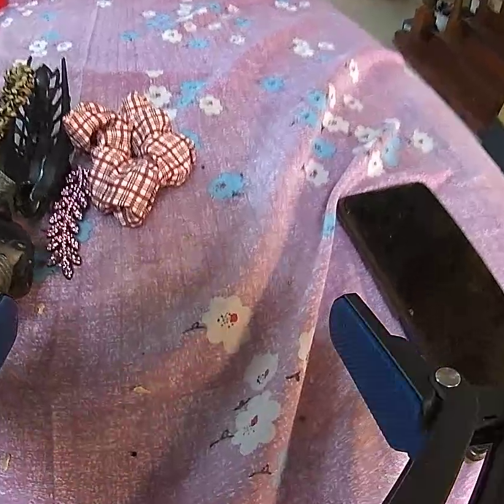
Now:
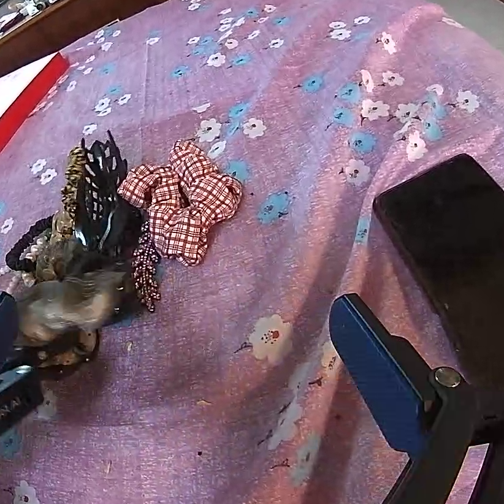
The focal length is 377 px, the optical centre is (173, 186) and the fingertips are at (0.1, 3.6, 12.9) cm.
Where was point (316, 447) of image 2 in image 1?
[285, 452]
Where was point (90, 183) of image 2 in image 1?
[22, 112]
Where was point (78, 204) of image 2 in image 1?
[7, 131]
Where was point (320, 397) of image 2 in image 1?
[296, 394]
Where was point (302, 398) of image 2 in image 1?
[279, 394]
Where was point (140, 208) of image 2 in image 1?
[81, 148]
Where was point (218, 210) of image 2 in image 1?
[176, 170]
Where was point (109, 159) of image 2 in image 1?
[53, 89]
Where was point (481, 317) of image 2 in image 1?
[440, 329]
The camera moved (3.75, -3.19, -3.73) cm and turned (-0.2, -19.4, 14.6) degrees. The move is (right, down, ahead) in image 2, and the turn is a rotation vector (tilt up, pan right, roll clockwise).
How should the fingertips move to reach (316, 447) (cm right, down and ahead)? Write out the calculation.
Match in image 1: (285, 452)
Lens distortion: noticeable, but triangulation still works here
Corrected for the turn = (285, 452) rotated by (0.2, 19.4, -14.6) degrees = (530, 446)
Parallax in x = 530 - 316 = 214 px
Pixels from centre = 530 - 173 = 357 px
Depth = (focal length * move right - pixels from centre * move ahead) / parallax = (377 * 3.75 - 357 * (-3.73)) / 214 = (1413.75 - (-1331.61)) / 214 = 2745.36 / 214 = 12.8 cm
Right of the camera ~ 6.3 cm
Down from the camera ~ 11.5 cm
From the fingertips = (right, down, depth) - fingertips = (6.3, 11.5, 12.8) - (0.1, 3.6, 12.9) = (6.2, 7.9, -0.1) cm
Between the fingers? no
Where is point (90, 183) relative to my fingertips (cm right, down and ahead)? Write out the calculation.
Match in image 1: (22, 112)
Lens distortion: too large to triangulate
Depth by eye ~ 26.4 cm
Right of the camera = (x - centre x) * depth / focal length = (90 - 173) * 26.4 / 377 = -5.8 cm
Down from the camera = (y - centre y) * depth / focal length = (183 - 186) * 26.4 / 377 = -0.2 cm
From the fingertips = (right, down, depth) - fingertips = (-5.8, -0.2, 26.4) - (0.1, 3.6, 12.9) = (-5.9, -3.8, 13.5) cm
Between the fingers? no
